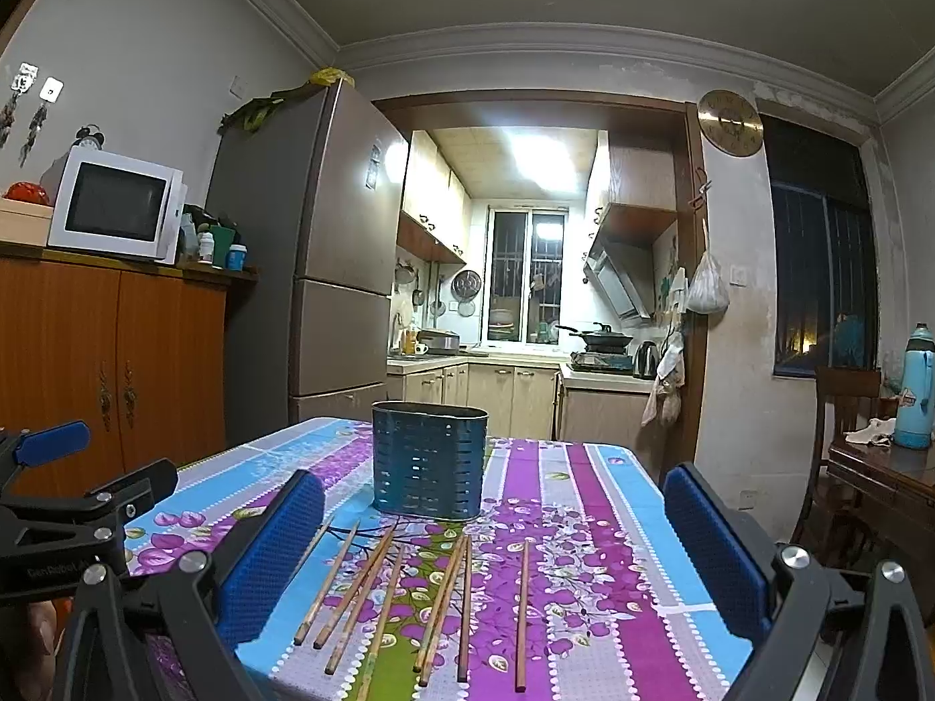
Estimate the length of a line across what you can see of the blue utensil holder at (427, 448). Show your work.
Physical size ~ 14.3 cm
Opposite edges: (373, 456), (483, 465)
Size in pixels = sqrt((483 - 373)**2 + (465 - 456)**2) = 110 px
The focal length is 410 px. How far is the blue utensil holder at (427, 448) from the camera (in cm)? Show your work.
Distance from the camera = focal length * physical size / size in pixels = 410 * 14.3 / 110 = 53.3 cm
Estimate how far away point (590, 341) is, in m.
2.559
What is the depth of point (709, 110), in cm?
148.2
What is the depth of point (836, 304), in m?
1.543
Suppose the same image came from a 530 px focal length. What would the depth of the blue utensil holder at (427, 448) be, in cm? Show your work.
Distance from the camera = focal length * physical size / size in pixels = 530 * 14.3 / 110 = 68.9 cm
